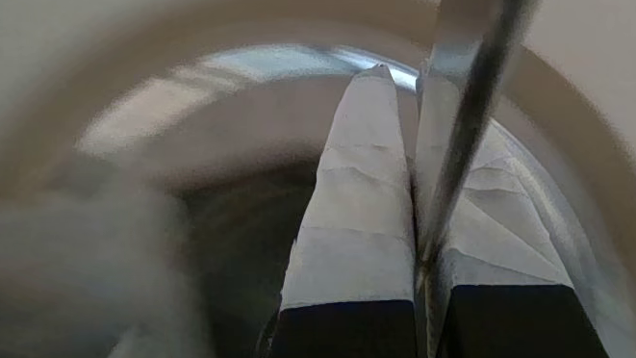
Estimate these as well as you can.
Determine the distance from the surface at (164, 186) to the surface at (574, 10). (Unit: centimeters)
roughly 20.6 centimeters
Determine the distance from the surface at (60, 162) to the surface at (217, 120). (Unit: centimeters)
roughly 6.9 centimeters
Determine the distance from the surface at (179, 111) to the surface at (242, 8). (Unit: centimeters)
roughly 5.8 centimeters
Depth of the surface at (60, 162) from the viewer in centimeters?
roughly 27.3 centimeters
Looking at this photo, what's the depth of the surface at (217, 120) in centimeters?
roughly 27.7 centimeters
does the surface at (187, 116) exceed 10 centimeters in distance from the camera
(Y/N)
Y
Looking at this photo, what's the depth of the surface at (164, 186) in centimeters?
roughly 26.9 centimeters
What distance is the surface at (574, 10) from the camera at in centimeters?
roughly 28.8 centimeters
